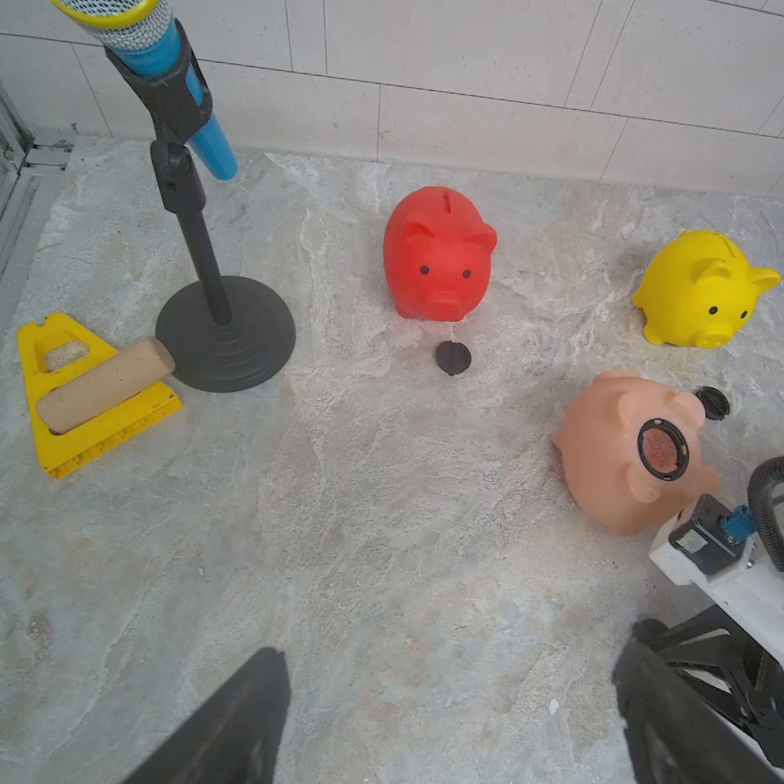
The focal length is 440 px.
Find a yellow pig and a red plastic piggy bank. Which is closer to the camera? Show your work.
Yellow pig: at (698, 292), depth: about 43.0 cm
Red plastic piggy bank: at (437, 238), depth: about 36.9 cm
Compare the depths: 36.9 < 43.0
Closer to the camera: red plastic piggy bank
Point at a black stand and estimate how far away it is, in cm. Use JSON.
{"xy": [223, 325], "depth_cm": 37.1}
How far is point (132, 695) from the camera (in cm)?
26.6
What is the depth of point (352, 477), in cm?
35.3
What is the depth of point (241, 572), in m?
0.31
